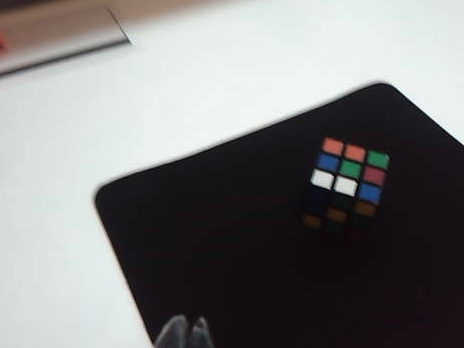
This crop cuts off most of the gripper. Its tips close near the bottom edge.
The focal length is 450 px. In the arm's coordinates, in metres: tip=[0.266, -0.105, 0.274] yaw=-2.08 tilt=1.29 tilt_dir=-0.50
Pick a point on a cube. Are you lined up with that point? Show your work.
Cube: pixel (348, 183)
Spot straight below the gripper: below the image
Offset right in the image ≈ 0.097 m
Offset up in the image ≈ 0.208 m
Image right, in the arm's axes = (cos(yaw), sin(yaw)) = (cos(-2.08), sin(-2.08)) = (-0.487, -0.873)
Image up, in the arm's axes = (-sin(yaw), cos(yaw)) = (0.873, -0.487)
Move = offset right * image right + offset up * image up = 0.097 * (-0.487, -0.873) + 0.208 * (0.873, -0.487) = (0.134, -0.186) m
Goal = tip + move = (0.266, -0.105) + (0.134, -0.186) = (0.400, -0.291) m
Distance to move = sqrt(0.134^2 + (-0.186)^2) = 0.229 m
Lined up (within 0.02 m)? 0.229 >= 0.02, so no
